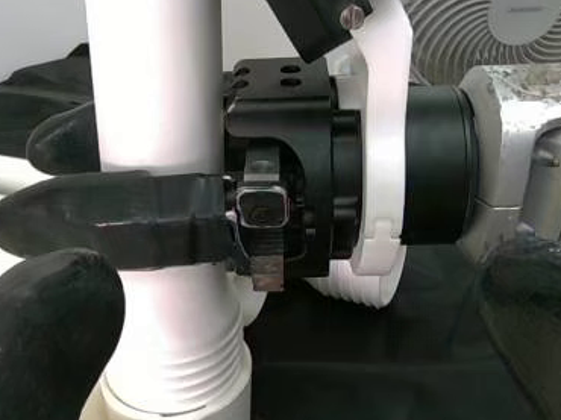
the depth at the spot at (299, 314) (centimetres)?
30.0
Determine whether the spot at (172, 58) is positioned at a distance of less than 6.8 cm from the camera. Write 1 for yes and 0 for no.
0
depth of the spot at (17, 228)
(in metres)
0.151
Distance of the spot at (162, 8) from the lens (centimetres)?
15.4
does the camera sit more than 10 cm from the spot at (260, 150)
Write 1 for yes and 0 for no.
1
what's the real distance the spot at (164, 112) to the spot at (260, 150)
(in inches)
1.1
